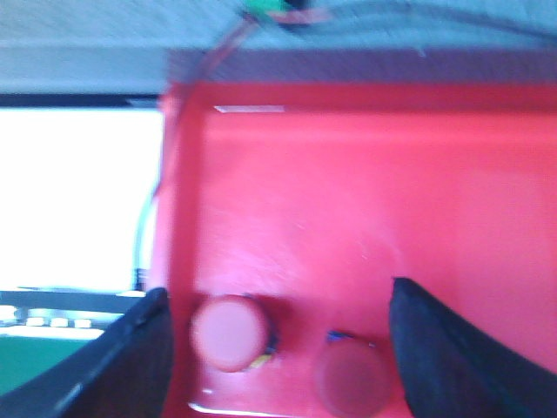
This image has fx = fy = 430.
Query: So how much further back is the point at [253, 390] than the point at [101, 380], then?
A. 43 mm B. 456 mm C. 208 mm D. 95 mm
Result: C
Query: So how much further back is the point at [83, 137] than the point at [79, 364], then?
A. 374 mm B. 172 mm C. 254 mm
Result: C
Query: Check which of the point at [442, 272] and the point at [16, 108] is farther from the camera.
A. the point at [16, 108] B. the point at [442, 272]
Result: A
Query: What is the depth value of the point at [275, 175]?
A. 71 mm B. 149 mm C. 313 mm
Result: C
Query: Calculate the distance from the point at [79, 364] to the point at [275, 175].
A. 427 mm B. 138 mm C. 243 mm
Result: C
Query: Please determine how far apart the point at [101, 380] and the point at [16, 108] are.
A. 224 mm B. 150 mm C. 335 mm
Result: C
